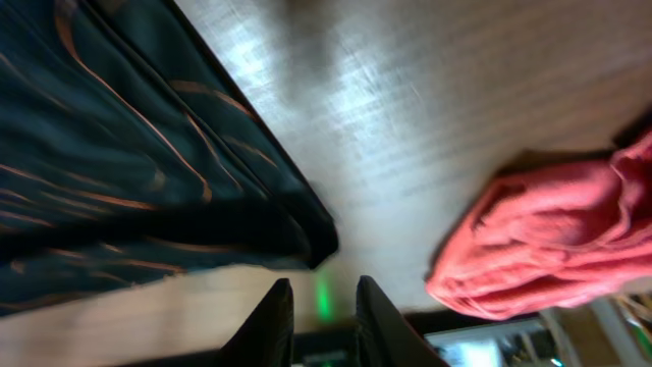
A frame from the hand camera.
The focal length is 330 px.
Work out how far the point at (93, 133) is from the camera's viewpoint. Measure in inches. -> Around 4.0 inches
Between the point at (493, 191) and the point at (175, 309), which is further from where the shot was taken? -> The point at (175, 309)
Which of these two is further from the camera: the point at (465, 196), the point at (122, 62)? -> The point at (465, 196)
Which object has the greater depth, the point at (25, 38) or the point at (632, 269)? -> The point at (632, 269)
